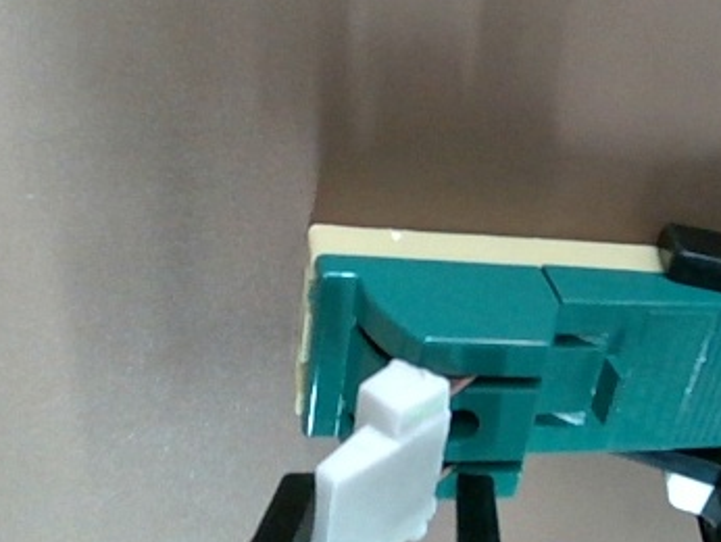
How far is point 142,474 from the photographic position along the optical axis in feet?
0.72

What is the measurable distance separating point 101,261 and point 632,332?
12.2 cm

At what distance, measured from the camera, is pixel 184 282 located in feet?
0.64

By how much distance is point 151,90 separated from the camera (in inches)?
6.82

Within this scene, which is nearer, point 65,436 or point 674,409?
point 674,409

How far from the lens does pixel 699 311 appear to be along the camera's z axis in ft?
0.58

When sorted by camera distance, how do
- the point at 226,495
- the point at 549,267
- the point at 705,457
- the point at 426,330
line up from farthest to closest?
the point at 226,495
the point at 705,457
the point at 549,267
the point at 426,330

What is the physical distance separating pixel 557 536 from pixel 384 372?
0.13 meters

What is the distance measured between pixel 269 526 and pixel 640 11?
0.13m

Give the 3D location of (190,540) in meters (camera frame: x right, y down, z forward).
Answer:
(-0.046, 0.075, 0.233)

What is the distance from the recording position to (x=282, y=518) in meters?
0.14

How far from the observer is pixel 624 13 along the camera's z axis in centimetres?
17.4

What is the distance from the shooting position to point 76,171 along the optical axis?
181 millimetres

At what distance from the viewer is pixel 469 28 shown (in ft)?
0.57

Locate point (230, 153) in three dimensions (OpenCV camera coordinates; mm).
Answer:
(-28, -26, 181)

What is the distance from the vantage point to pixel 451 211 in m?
0.19

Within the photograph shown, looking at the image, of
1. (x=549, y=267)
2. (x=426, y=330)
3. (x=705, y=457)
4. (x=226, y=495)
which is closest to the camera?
(x=426, y=330)

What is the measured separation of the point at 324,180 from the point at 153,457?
89 millimetres

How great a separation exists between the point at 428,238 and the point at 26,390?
10.4cm

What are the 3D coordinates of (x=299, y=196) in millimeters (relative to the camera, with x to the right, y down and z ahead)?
(-14, -17, 188)

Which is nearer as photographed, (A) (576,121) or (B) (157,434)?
(A) (576,121)
